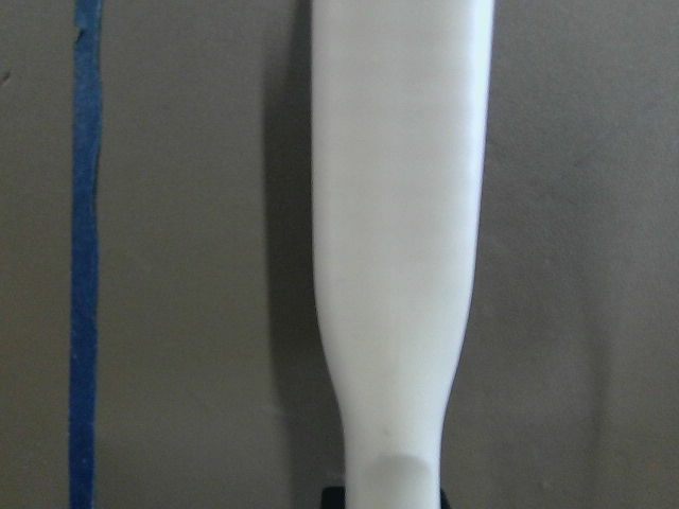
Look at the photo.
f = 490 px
**What's the camera depth reading for the point at <573, 130>?**
about 16.7cm

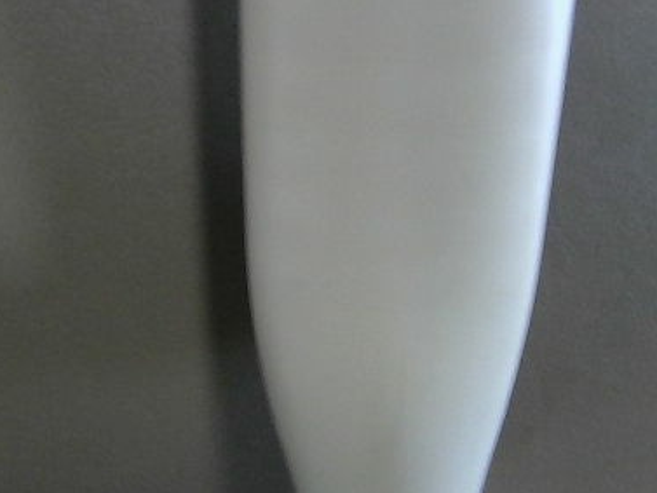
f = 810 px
**What's the camera depth reading for the point at <147, 119>?**
about 15.3cm

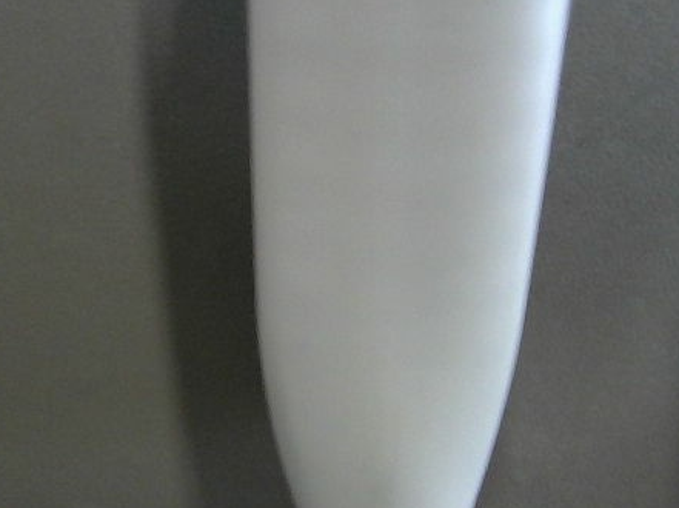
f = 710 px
**What's the camera depth reading for the point at <564, 485>?**
about 16.7cm

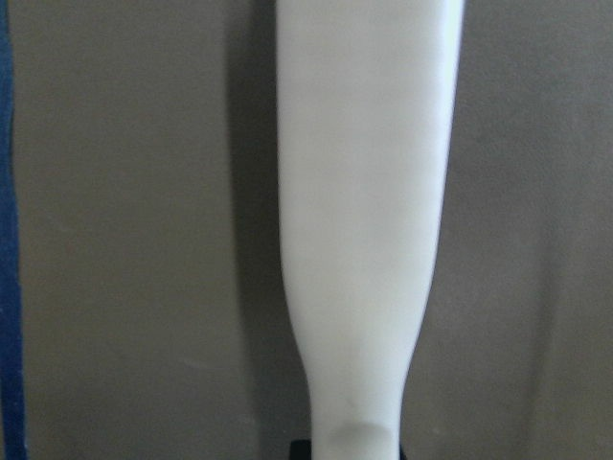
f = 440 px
**What's the camera depth reading for the point at <331, 59>?**
about 12.0cm

